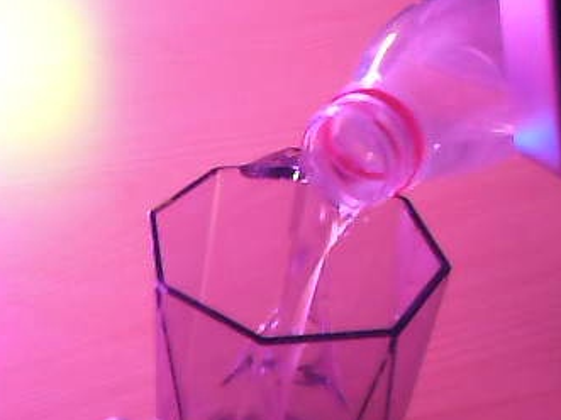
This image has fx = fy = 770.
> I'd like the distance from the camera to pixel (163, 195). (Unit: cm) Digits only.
40.2
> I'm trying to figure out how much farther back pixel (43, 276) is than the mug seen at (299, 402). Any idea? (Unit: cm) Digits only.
14.7
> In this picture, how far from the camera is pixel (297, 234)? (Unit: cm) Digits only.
25.3
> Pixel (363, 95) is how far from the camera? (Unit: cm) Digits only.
21.8
